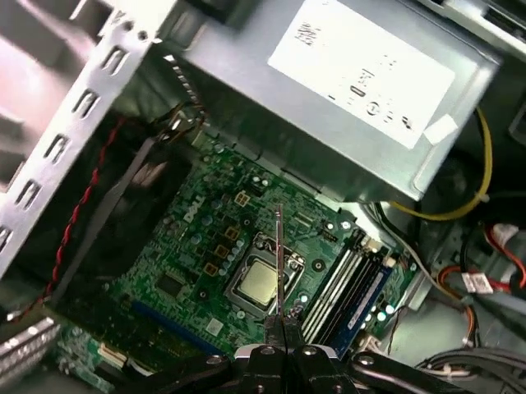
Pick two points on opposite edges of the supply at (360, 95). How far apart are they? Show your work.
Actual size ≈ 11.2 cm
Endpoints: (241, 28), (450, 146)
Size in pixels = √((450 - 241)² + (146 - 28)²) = 240 px
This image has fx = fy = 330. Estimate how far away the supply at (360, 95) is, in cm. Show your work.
Depth = focal length · actual size / size in pixels = 330 · 11.2 / 240 = 15.4 cm
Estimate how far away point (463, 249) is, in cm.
23.7
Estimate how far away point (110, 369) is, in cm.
28.0
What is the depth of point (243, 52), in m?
0.15
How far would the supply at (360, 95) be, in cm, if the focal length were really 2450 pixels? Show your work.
Depth = focal length · actual size / size in pixels = 2450 · 11.2 / 240 = 114.3 cm
